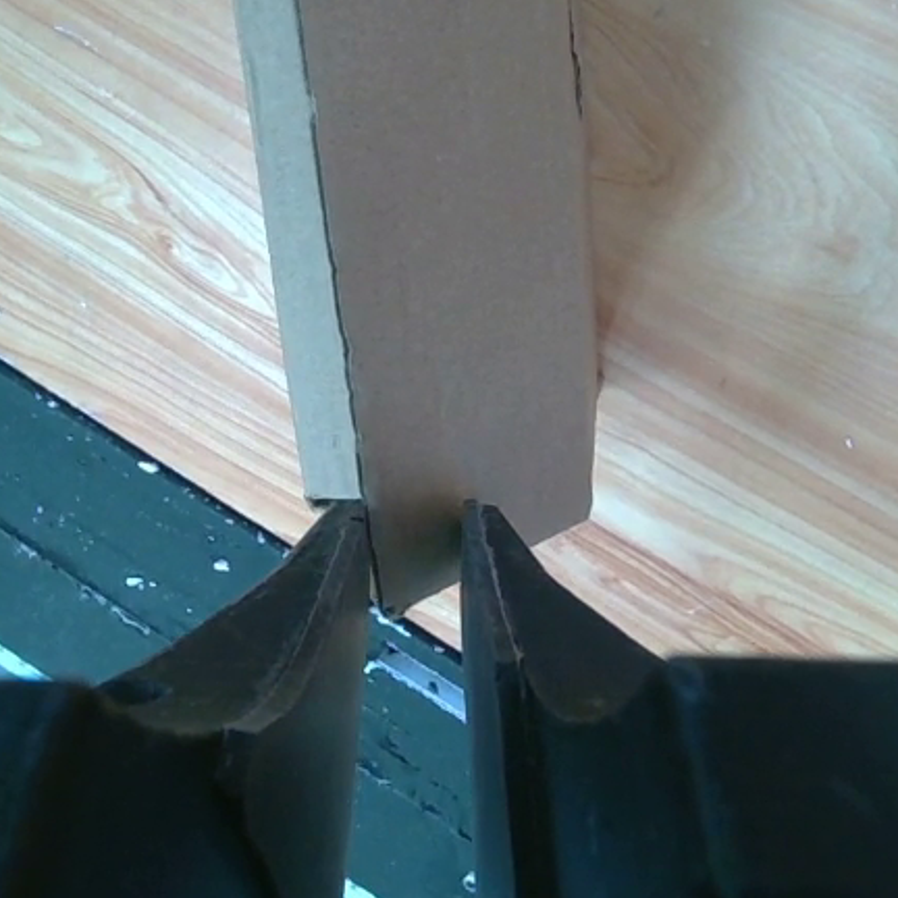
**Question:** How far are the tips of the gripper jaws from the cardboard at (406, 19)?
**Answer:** 80 millimeters.

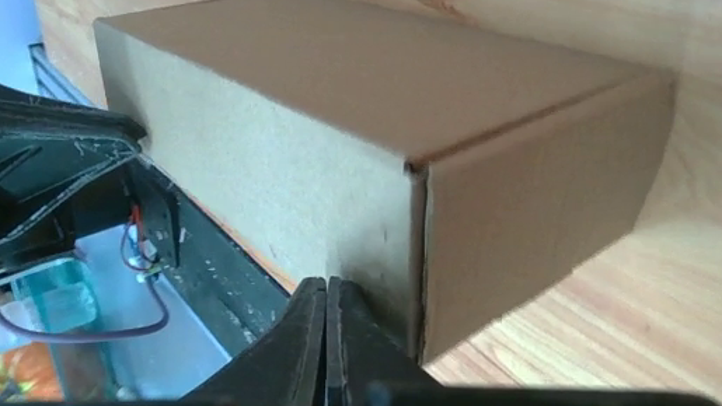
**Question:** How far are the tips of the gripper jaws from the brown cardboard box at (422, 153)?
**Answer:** 54 millimeters.

